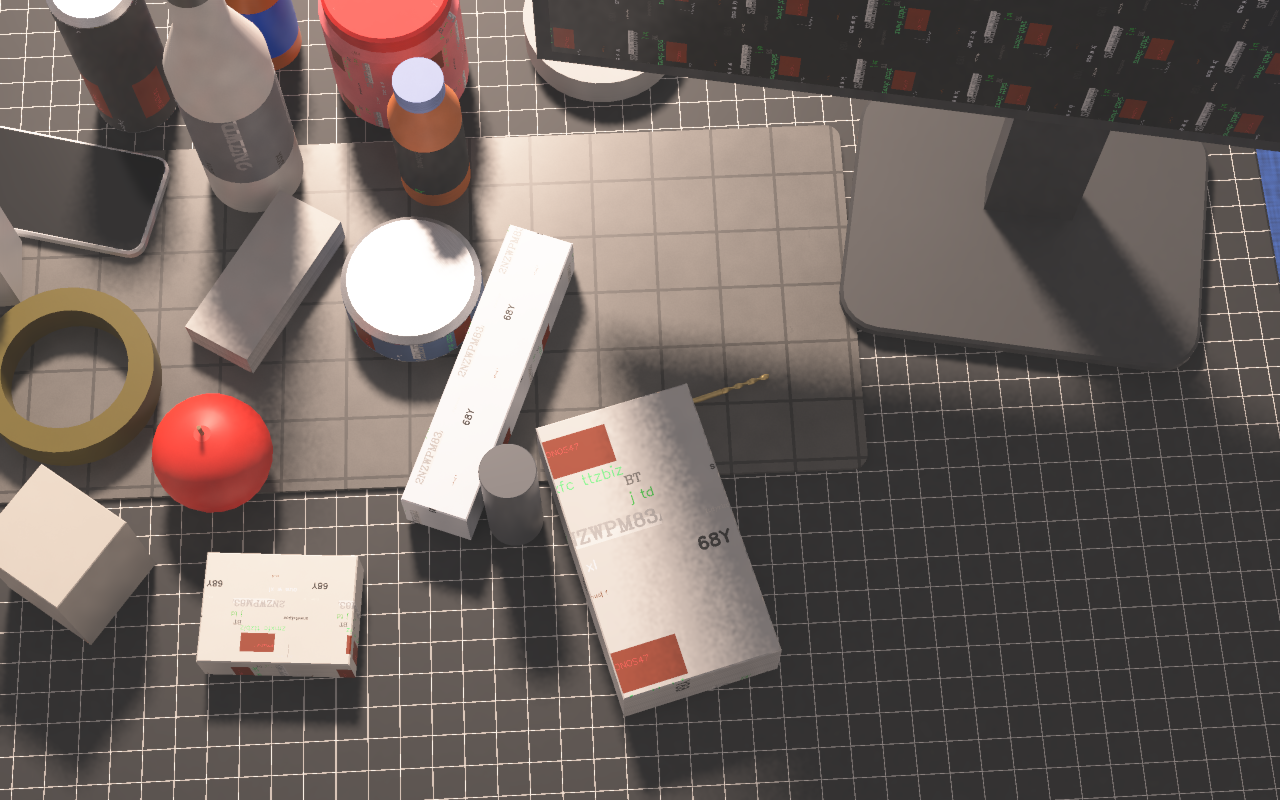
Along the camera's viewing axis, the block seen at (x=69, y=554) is 1.17 m out.
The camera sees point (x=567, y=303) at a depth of 1.30 m.
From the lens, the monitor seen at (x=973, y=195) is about 1.32 m away.
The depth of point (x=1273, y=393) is 1.29 m.
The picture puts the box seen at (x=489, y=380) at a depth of 1.25 m.
